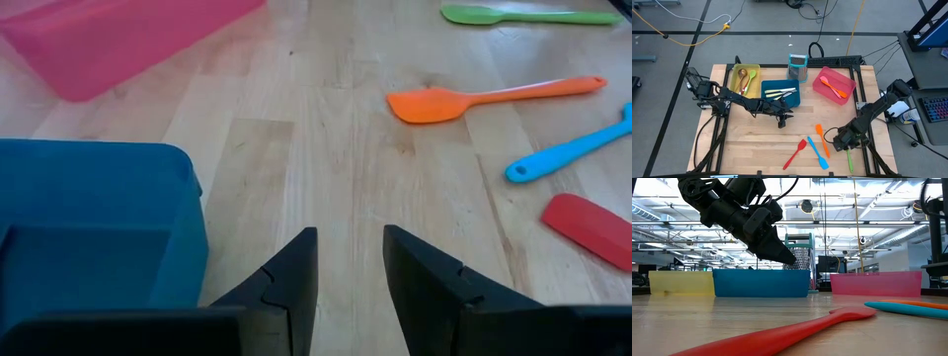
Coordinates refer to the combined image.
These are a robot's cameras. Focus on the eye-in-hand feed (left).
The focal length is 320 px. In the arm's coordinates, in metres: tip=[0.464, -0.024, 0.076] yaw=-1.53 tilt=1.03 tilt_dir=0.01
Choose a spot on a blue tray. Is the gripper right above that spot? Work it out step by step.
Blue tray: at (94, 223)
Where the gripper would land: (328, 311)
Offset right in the picture ≈ -0.140 m
Offset up in the picture ≈ 0.045 m
Picture right, in the arm's axes = (cos(yaw), sin(yaw)) = (cos(-1.53), sin(-1.53)) = (0.041, -0.999)
Picture up, in the arm's axes = (-sin(yaw), cos(yaw)) = (0.999, 0.041)
Move = offset right × picture right + offset up × picture up = -0.140 × (0.041, -0.999) + 0.045 × (0.999, 0.041) = (0.039, 0.142) m
Goal = tip + move = (0.464, -0.024) + (0.039, 0.142) = (0.503, 0.118) m
Length of the move = √(0.039² + 0.142²) = 0.147 m
Lined up (within 0.02 m)? 0.147 ≥ 0.02, so no
